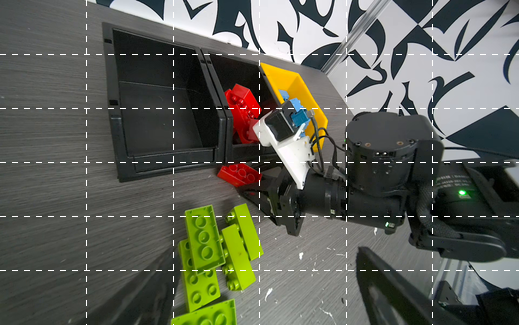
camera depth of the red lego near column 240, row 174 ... 29.0cm.
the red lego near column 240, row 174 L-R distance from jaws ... 3.8cm left.
